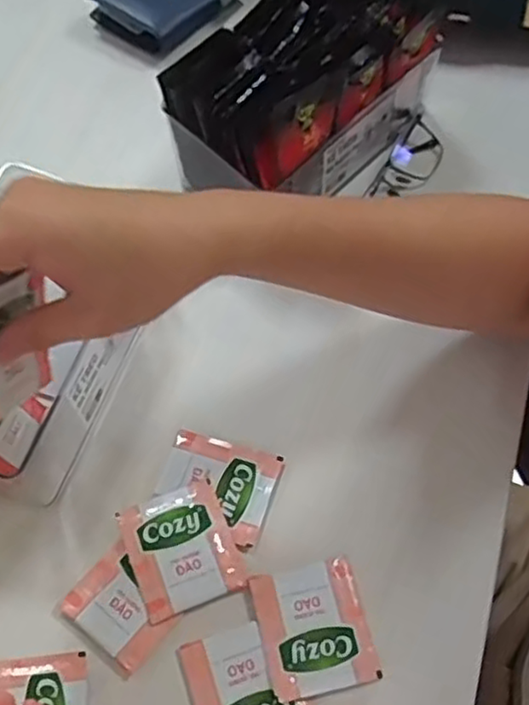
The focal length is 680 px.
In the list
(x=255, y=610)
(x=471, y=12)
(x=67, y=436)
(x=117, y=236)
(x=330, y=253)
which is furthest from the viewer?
(x=471, y=12)

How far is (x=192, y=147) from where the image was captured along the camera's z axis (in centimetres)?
51.2

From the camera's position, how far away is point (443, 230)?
1.275ft

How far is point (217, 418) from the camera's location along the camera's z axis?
0.472 meters

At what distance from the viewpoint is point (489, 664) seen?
48.7cm

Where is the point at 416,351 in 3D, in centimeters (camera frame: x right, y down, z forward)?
(10.3, 0.0, 46.3)

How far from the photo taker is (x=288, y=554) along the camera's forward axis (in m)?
0.419

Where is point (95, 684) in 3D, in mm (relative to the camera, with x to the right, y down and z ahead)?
(-100, 197, 385)

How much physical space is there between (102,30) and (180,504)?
47.4cm

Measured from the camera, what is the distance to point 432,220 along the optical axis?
0.387 m

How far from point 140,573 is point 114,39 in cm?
49.9

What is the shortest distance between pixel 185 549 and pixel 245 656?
76 mm

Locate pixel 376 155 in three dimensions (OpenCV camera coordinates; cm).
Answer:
(9.1, -15.8, 57.3)

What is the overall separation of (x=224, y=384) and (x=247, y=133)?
17.4 centimetres

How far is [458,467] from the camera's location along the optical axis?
47.3 centimetres

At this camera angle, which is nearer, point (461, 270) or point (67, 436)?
point (461, 270)

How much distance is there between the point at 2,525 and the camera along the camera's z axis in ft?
1.441

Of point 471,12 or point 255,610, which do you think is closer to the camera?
point 255,610

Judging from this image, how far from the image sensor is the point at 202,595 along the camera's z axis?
0.409 metres

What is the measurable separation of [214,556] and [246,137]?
0.941 ft

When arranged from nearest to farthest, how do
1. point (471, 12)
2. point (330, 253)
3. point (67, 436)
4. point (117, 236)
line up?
1. point (117, 236)
2. point (330, 253)
3. point (67, 436)
4. point (471, 12)

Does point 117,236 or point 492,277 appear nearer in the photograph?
point 117,236

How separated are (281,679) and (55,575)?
0.157 meters
